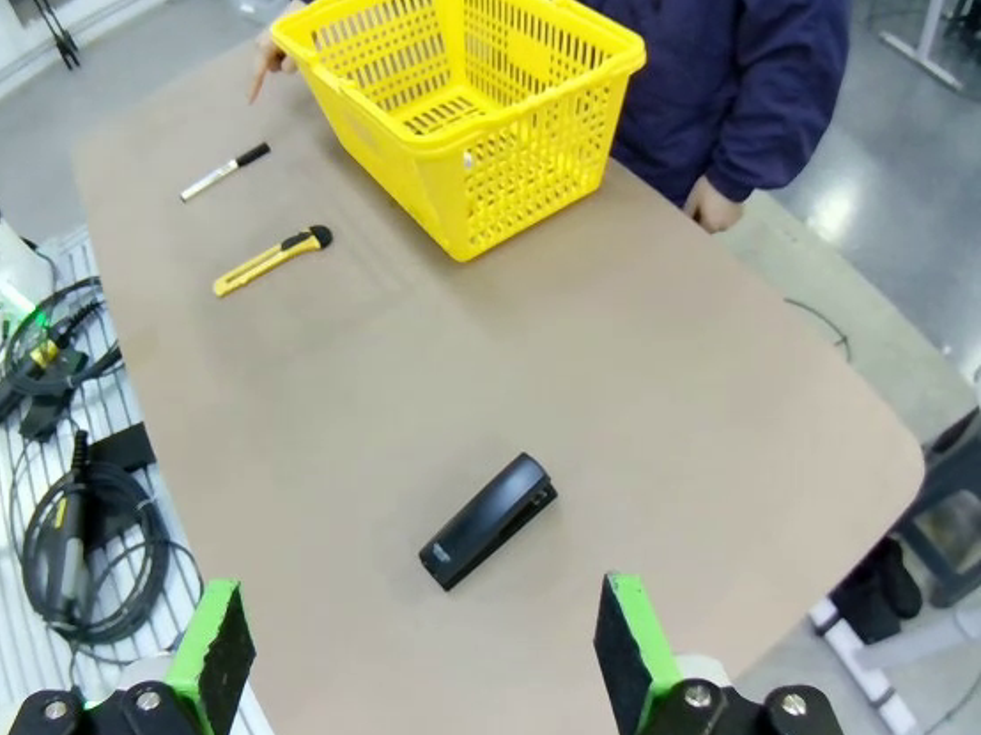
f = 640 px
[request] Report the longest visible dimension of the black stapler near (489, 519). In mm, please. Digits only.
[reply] 113
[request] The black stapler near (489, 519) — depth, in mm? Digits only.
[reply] 458
